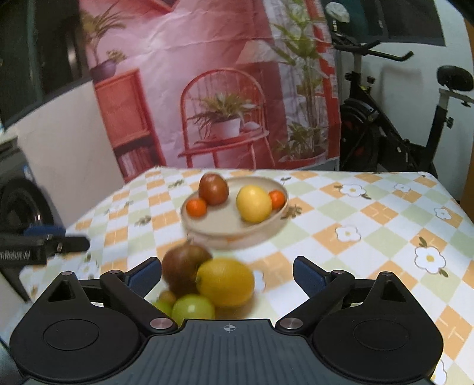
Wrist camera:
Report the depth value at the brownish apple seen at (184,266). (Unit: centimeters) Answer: Estimated at 23.9 centimeters.
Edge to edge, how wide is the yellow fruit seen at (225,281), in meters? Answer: I'd put it at 0.061 meters.
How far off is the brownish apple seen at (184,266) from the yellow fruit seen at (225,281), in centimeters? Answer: Just about 5.6 centimeters.
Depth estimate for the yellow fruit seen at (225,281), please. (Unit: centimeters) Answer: Maybe 20.9 centimeters.
